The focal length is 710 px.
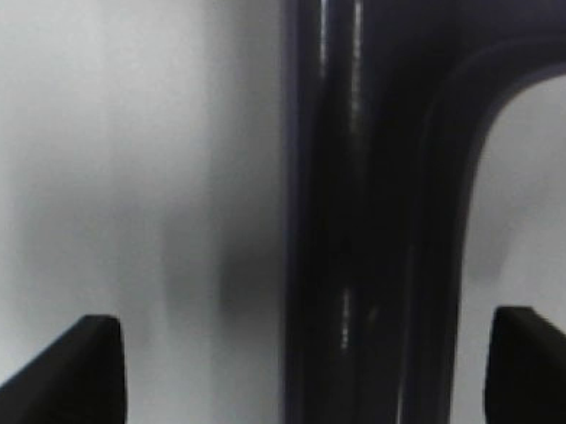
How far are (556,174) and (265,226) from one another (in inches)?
2.19

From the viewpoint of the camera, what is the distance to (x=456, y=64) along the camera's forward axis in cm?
12.8

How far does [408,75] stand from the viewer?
0.418ft

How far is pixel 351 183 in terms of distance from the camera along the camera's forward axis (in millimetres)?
132

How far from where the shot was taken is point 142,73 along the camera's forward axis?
12.0 centimetres

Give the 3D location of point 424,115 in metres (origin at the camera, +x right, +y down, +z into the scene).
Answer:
(0.026, -0.018, 0.130)

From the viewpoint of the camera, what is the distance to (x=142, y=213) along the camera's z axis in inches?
5.03

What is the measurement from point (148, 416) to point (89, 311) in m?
0.024

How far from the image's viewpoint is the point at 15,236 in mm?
128

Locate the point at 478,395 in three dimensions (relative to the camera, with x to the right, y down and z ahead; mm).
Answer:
(40, 37, 147)

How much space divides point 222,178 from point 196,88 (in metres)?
0.017

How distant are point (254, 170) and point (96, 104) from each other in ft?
0.095

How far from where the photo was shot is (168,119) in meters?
0.122

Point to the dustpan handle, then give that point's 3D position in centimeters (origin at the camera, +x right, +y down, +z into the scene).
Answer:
(349, 223), at (1.3, 0.2, 13.4)

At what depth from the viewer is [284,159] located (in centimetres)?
12.9
